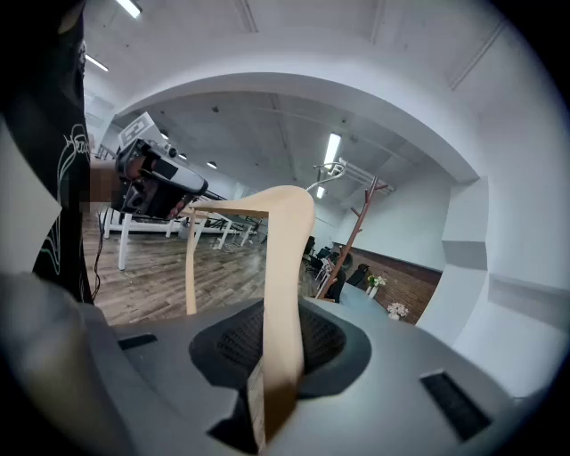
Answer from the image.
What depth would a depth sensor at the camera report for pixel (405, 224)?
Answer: 5.2 ft
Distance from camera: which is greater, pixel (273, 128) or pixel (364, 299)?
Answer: pixel (273, 128)
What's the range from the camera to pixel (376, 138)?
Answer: 5.9 ft
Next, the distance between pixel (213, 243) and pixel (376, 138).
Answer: 13.0 ft
